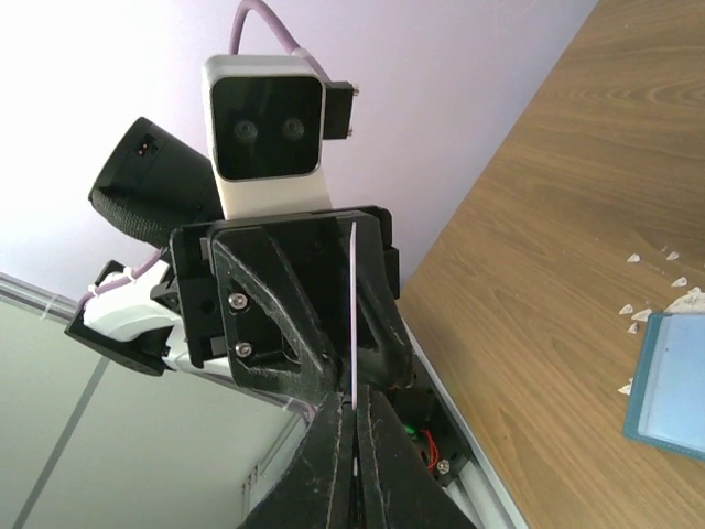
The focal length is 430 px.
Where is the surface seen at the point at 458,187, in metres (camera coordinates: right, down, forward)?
(0.185, -0.139, 0.763)

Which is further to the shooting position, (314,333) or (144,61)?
(144,61)

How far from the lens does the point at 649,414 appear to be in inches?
12.65

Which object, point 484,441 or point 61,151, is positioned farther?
point 61,151

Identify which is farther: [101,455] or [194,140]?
[101,455]

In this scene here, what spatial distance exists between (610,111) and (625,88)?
3.0 centimetres

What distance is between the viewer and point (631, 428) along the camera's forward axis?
33.0 cm

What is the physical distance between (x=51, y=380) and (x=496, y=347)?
2.622ft

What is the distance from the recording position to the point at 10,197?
25.50 inches

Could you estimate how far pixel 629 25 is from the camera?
55.7 cm

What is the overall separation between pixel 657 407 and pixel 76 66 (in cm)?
77.4

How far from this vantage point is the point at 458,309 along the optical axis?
1.961 feet

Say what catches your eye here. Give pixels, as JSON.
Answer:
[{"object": "card", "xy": [353, 298]}]

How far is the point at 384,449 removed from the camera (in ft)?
0.219

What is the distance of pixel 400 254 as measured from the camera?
79.8 cm

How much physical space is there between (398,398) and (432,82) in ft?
1.618

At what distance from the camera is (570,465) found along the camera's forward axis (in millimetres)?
361

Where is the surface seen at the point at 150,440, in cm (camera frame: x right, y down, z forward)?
(-42.5, 36.3, 89.1)
